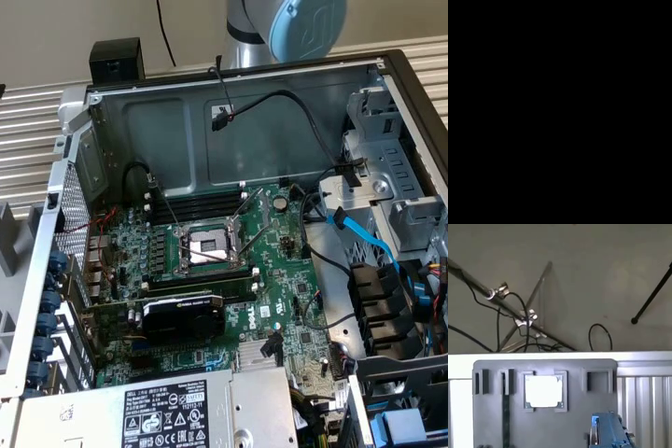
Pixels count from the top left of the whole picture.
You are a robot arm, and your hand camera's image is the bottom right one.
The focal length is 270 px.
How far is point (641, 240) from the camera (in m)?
1.238
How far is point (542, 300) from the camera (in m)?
1.224
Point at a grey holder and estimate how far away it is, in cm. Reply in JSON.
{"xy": [544, 437], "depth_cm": 38.7}
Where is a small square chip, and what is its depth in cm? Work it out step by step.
Pixel: (542, 391)
Edge pixels: (525, 391), (562, 391)
Span in pixels = 562 − 525 = 37 px
Physical span ≈ 5.1 cm
Depth = focal length × physical span ÷ span in pixels = 270 × 5.1 ÷ 37 = 37.2 cm
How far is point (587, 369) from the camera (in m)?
0.356
